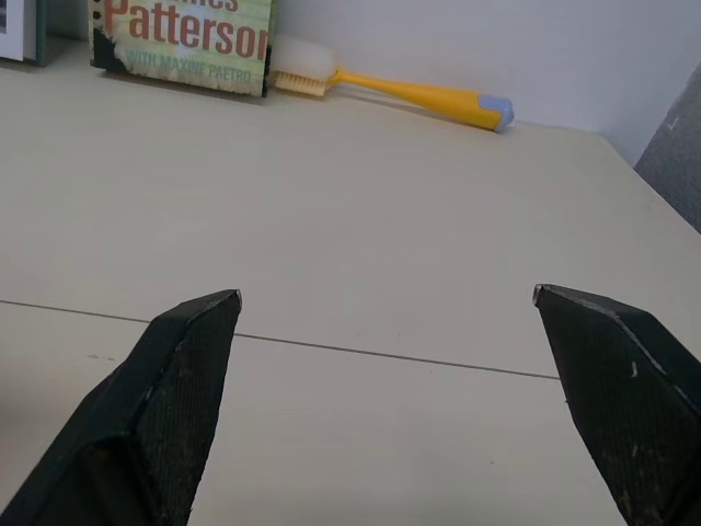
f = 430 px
Answer this for the image: point (221, 25) closer to the camera than point (298, 362)?

No.

Could you tell me how far apart point (283, 47) and point (340, 505) really are?

About 43.6 centimetres.

Work out how far point (340, 505) is from the camera's viewpoint.

About 13.6 centimetres.

